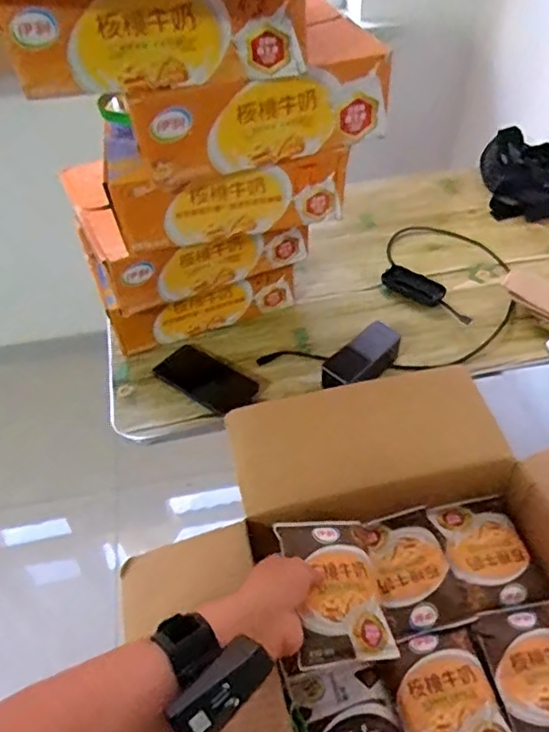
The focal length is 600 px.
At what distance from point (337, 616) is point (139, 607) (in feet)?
0.66

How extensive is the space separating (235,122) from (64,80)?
0.19 meters

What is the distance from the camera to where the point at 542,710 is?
53.1 cm

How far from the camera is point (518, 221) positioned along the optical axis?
1.20m

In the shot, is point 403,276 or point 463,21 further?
point 463,21

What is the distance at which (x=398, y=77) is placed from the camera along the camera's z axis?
1.54m

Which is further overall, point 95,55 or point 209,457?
point 209,457

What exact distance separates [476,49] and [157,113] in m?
1.18

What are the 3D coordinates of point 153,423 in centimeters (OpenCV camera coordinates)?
(-18.0, 8.5, 88.8)

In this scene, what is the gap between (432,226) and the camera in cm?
120.9

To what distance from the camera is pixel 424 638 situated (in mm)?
588

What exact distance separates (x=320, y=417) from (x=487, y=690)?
303mm

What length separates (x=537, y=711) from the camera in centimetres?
53.1

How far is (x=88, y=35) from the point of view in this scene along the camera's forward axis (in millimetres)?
593

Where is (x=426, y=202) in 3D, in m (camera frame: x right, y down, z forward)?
(0.318, -0.343, 1.245)

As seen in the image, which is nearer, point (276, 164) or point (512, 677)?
point (512, 677)

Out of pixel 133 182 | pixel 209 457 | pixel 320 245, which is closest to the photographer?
pixel 133 182

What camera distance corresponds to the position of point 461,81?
1.54 metres

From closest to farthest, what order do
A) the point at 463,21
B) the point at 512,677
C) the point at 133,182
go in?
1. the point at 512,677
2. the point at 133,182
3. the point at 463,21

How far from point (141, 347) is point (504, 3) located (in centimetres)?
118.6

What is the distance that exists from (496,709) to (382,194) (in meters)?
1.00

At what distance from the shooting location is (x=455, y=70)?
5.020 feet

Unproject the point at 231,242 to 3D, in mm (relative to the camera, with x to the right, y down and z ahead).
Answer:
(-61, -178, 857)
